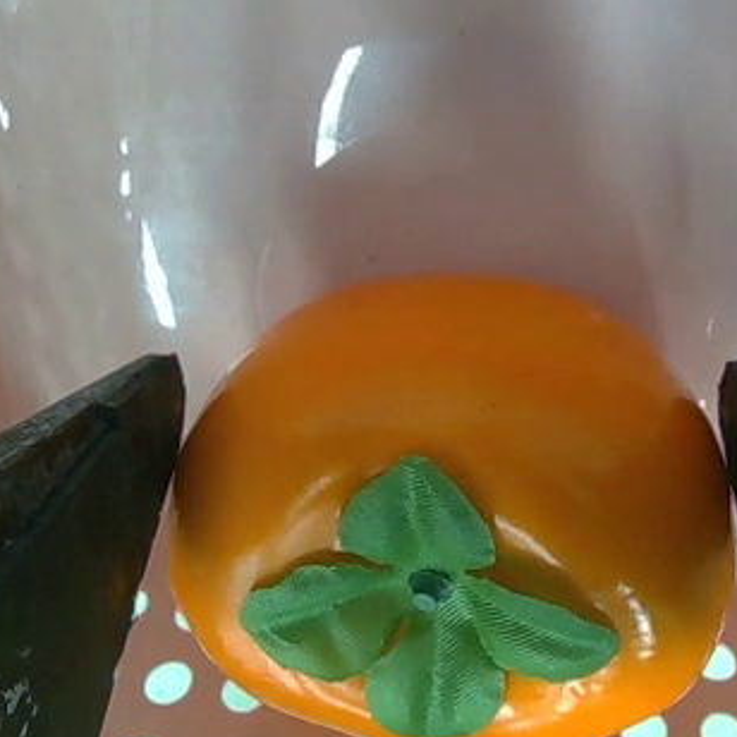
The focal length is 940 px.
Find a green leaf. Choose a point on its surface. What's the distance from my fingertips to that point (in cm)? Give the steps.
Where the fingertips would meet: at (452, 363), depth: about 14.9 cm
Green leaf: at (410, 520), depth: about 11.6 cm
Forward = object depth - fingertip depth = 11.6 - 14.9 = -3.3 cm
Right of the fingertips: about -0.4 cm
Down from the fingertips: about 1.5 cm
Total distance = sqrt(forward^2 + right^2 + down^2) = sqrt((-3.3)^2 + (-0.4)^2 + 1.5^2) = 3.6 cm
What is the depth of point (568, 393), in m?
0.128
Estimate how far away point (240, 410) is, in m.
0.132
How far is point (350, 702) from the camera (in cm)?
12.5
